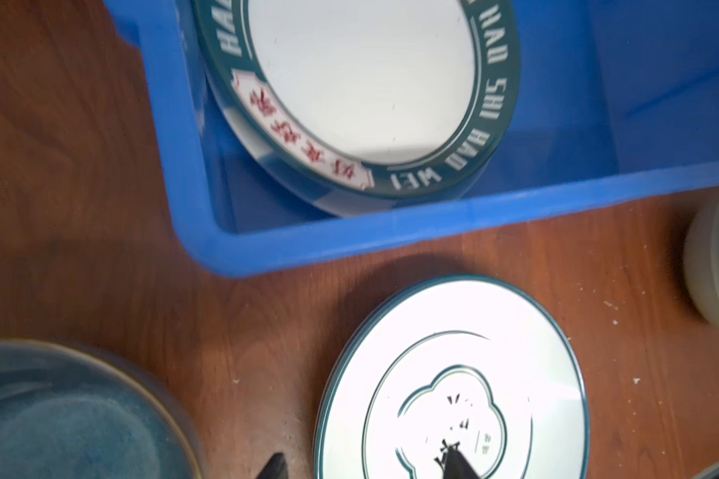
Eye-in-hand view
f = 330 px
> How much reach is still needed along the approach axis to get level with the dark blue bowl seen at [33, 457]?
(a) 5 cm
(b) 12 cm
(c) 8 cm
a
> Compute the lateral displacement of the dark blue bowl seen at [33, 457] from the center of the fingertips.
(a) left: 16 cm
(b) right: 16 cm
a
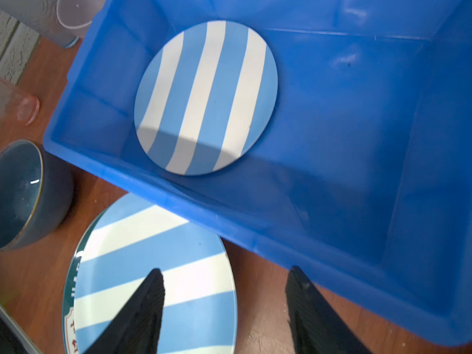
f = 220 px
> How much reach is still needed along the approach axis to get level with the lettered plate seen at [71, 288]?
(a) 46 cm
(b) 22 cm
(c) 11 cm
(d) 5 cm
c
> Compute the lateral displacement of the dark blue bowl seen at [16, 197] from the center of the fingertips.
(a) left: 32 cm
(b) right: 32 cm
a
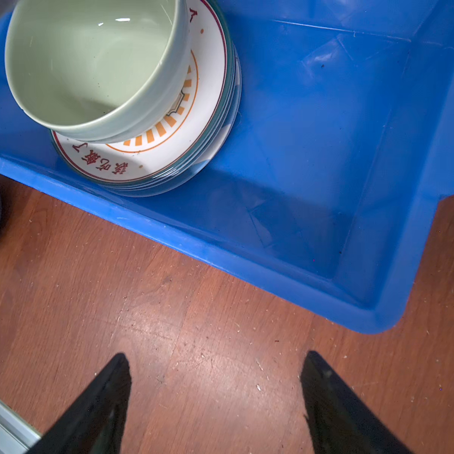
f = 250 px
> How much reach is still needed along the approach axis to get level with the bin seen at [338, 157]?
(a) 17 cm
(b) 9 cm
a
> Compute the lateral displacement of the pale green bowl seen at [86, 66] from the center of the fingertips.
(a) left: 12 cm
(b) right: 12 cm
a
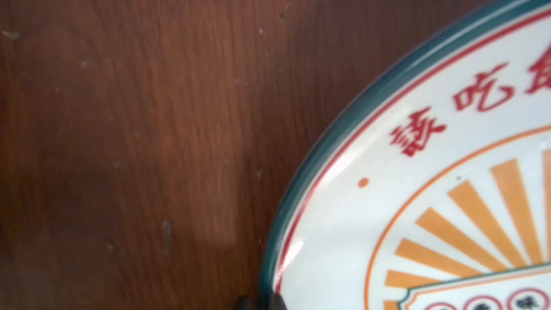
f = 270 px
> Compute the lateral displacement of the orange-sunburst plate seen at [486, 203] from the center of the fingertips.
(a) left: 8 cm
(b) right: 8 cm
b
